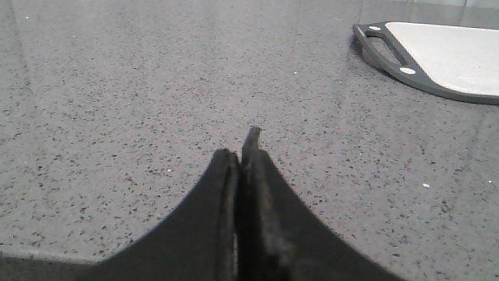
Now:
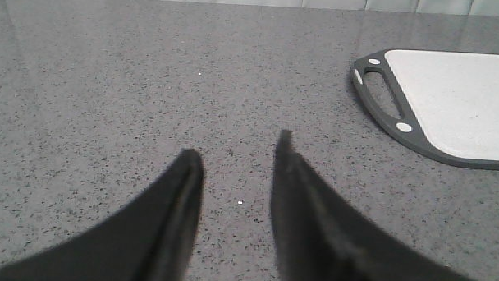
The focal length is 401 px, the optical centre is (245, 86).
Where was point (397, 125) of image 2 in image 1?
[401, 69]
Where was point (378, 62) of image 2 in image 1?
[379, 28]
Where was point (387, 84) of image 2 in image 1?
[389, 44]
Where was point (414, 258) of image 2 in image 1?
on the gripper
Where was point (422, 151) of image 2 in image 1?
[426, 88]
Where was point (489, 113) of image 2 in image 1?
[492, 65]
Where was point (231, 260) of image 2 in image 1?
hidden
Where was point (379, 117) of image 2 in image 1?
[382, 61]
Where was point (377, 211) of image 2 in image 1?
[382, 128]
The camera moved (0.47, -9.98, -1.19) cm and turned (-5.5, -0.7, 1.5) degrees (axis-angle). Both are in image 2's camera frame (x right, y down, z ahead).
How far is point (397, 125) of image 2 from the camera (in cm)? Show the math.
In image 1: (401, 69)
Lens distortion: small
Corrected for the turn = (401, 69) rotated by (5.5, 0.7, -1.5) degrees = (407, 26)
Shift in y = 26 - 125 = -99 px
Pixels from centre = 26 - 86 = -60 px
Depth = (focal length × move down - pixels from centre × move ahead) / shift = (401 × (-9.98) - (-60) × (-1.19)) / (-99) = (-4001.98 - 71.4) / (-99) = -4073.38 / (-99) = 41.1 cm
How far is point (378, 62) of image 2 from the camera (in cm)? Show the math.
In image 1: (379, 28)
Lens distortion: small
Corrected for the turn = (379, 28) rotated by (5.5, 0.7, -1.5) degrees = (385, -16)
Shift in y = -16 - 62 = -78 px
Pixels from centre = -16 - 86 = -102 px
Depth = (focal length × move down - pixels from centre × move ahead) / shift = (401 × (-9.98) - (-102) × (-1.19)) / (-78) = (-4001.98 - 121.38) / (-78) = -4123.36 / (-78) = 52.9 cm
